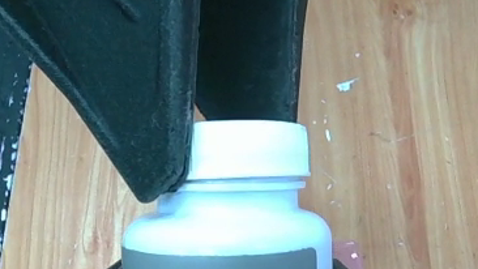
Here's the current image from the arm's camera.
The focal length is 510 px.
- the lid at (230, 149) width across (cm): 1.2
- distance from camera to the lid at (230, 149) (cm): 10.3
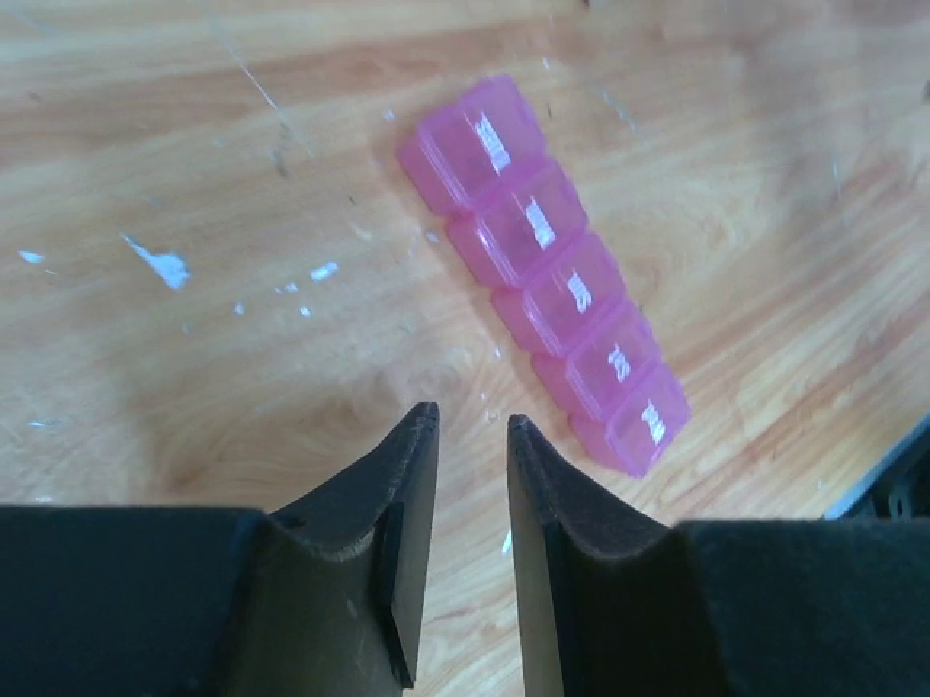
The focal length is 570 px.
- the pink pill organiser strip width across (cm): 4.4
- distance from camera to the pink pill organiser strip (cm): 17.0
